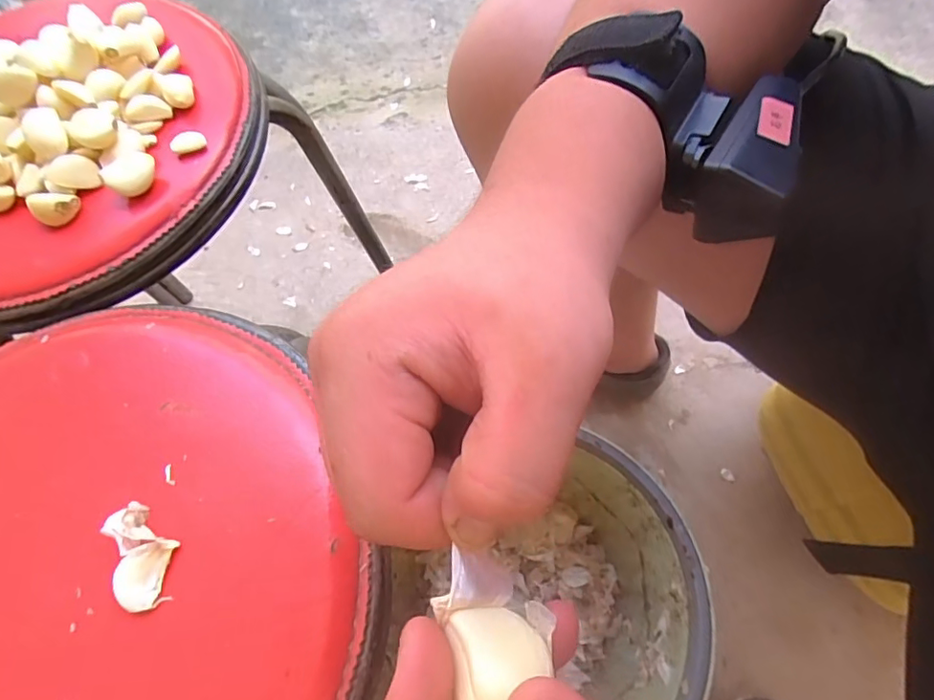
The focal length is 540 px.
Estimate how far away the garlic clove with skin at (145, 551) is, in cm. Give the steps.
Edge pixels: (137, 501), (137, 613)
Real size ≈ 5.0 cm
Apparent size = 613 − 501 = 112 px
Depth = focal length × real size ÷ apparent size = 540 × 5.0 ÷ 112 = 24.1 cm
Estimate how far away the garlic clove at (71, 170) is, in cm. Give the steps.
Edge pixels: (42, 174), (99, 170)
Real size ≈ 3.5 cm
Apparent size = √((99 − 42)² + (174 − 170)²) = 57 px
Depth = focal length × real size ÷ apparent size = 540 × 3.5 ÷ 57 = 33.2 cm
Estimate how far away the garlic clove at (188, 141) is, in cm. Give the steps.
Edge pixels: (169, 147), (206, 138)
Real size ≈ 2.4 cm
Apparent size = √((206 − 169)² + (147 − 138)²) = 38 px
Depth = focal length × real size ÷ apparent size = 540 × 2.4 ÷ 38 = 34.1 cm
